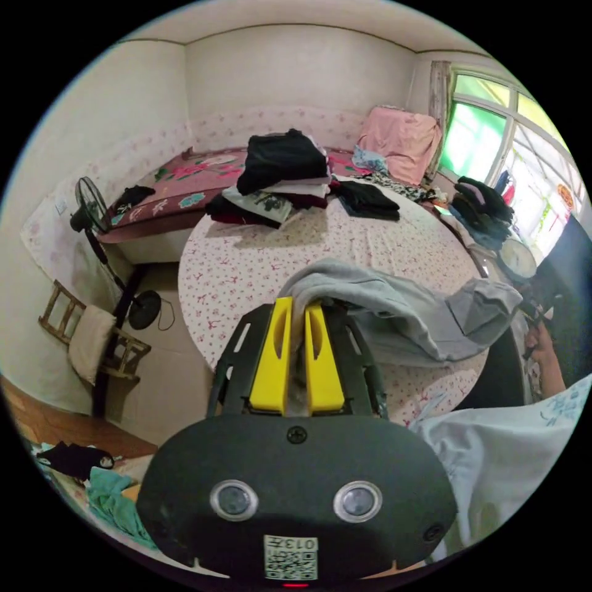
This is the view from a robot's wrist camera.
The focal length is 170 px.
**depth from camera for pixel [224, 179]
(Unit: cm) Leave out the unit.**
120.5

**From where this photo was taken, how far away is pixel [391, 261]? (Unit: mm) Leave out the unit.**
613

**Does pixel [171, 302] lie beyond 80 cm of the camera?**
yes

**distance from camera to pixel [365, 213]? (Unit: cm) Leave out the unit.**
75.6

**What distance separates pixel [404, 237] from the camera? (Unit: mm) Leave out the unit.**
715

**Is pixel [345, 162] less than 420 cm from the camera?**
yes

